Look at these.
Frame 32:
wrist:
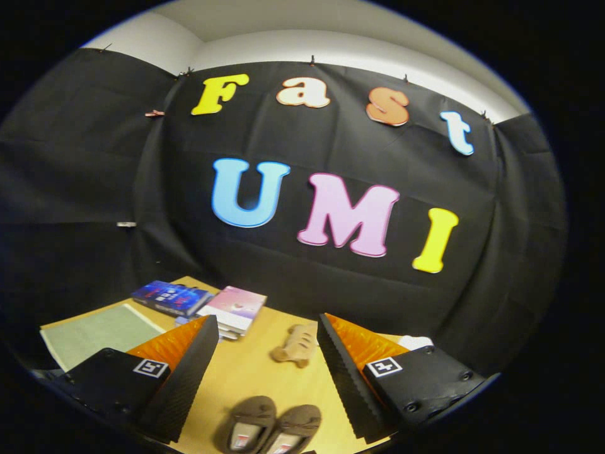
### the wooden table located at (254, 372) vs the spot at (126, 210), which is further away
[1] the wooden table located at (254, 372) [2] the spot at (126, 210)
2

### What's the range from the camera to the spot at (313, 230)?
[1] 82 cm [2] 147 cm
1

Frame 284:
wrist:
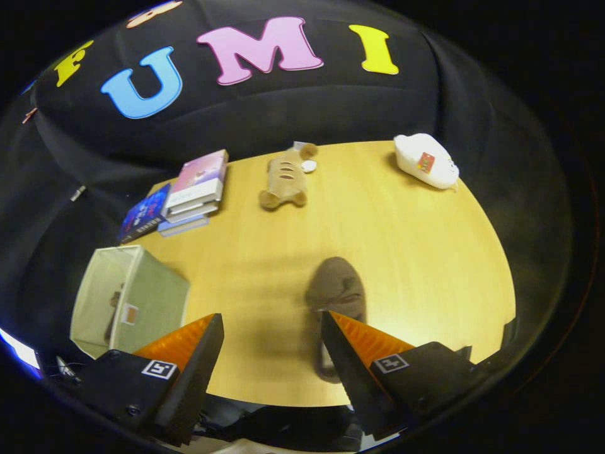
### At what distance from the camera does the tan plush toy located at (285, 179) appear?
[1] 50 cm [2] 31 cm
1

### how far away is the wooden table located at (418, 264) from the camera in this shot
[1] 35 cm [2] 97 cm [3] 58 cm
1

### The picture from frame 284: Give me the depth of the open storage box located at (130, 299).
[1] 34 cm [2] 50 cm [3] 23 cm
3

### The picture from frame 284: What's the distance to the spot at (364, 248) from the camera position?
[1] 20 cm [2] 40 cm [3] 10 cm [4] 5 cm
2

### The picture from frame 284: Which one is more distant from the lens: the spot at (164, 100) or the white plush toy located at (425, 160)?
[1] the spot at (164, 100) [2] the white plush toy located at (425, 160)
1

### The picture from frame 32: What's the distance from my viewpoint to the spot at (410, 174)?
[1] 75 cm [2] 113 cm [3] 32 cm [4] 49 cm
1

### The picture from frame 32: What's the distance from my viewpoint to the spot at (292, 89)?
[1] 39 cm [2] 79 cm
2

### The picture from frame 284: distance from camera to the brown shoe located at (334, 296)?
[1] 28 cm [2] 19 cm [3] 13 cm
1

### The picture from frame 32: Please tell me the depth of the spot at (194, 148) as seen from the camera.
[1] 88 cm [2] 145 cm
1

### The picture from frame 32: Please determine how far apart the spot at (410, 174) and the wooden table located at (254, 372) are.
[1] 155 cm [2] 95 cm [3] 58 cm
2

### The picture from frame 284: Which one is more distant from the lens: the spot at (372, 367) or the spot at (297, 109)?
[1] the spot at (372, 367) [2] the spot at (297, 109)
2

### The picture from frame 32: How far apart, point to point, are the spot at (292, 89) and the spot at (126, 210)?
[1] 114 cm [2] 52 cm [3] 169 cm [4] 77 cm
1

